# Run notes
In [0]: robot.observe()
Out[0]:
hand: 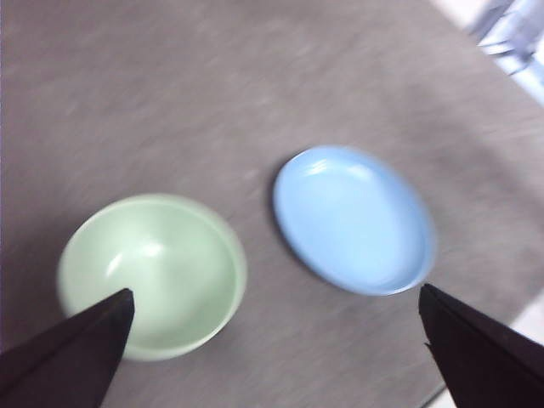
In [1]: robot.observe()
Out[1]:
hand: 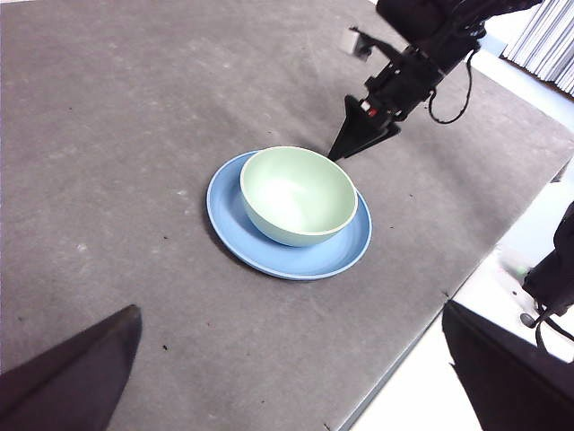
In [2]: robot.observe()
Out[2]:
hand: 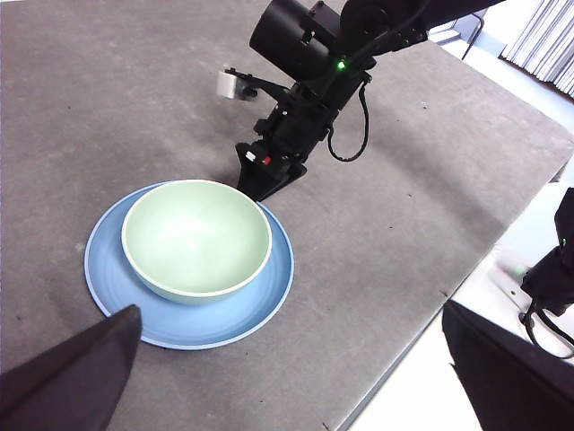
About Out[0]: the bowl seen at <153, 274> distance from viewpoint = 35 cm.
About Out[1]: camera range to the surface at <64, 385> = 9 cm.
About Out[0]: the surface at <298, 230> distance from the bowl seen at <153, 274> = 16 cm.
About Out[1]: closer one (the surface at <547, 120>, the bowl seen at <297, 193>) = The bowl seen at <297, 193>.
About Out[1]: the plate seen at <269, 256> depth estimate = 45 cm.
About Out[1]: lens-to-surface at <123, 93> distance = 58 cm.
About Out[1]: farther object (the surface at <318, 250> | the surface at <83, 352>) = The surface at <318, 250>.
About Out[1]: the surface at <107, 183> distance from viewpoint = 47 cm.
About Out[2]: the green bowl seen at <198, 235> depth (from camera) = 45 cm.
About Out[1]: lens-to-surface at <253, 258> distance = 45 cm.
